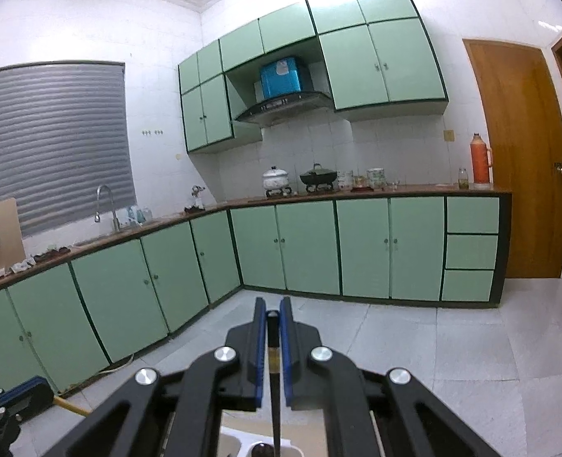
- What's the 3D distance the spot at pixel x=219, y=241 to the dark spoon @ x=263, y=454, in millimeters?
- 1871 millimeters
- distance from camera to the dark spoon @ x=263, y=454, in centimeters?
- 22.0 centimeters
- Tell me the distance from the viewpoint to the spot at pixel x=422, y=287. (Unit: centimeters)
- 143.9 centimeters
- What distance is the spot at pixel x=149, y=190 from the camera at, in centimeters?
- 200.2 centimeters
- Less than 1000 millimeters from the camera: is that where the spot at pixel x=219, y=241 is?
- no
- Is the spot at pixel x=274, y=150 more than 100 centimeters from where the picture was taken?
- yes
